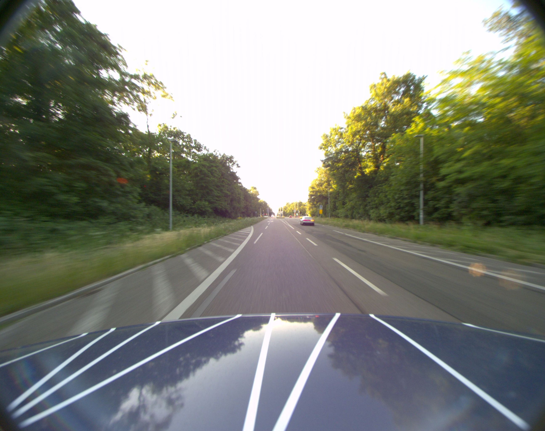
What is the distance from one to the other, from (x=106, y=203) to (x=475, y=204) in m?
25.0

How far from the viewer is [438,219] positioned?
56.6 ft

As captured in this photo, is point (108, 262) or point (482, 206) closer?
point (108, 262)

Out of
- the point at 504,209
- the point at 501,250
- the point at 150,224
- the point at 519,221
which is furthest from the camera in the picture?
the point at 150,224

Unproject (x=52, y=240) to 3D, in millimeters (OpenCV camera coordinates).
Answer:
(-9968, 1006, 8639)

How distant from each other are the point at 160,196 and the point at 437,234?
1082 inches

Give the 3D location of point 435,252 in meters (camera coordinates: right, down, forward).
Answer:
(7.57, 1.60, 8.94)

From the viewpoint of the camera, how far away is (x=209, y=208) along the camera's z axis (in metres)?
29.3

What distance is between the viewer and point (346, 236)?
15295 mm

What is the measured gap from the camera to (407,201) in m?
19.2

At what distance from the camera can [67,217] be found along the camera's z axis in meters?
11.5

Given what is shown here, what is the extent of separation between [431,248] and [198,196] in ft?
93.2

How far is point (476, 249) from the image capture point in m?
8.11

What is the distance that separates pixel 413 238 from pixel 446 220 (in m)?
8.91

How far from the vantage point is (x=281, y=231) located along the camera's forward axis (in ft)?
63.7

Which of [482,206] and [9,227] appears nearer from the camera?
[9,227]

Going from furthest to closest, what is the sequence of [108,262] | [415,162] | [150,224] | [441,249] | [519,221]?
[415,162], [150,224], [519,221], [441,249], [108,262]

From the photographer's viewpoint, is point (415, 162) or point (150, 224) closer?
point (150, 224)

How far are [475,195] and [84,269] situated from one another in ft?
69.2

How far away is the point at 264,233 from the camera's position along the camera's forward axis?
59.7 ft

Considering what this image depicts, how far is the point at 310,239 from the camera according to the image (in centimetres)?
1245

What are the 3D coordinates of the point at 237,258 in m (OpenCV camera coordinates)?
(-1.47, 1.65, 7.78)

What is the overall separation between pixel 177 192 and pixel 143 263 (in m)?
18.9
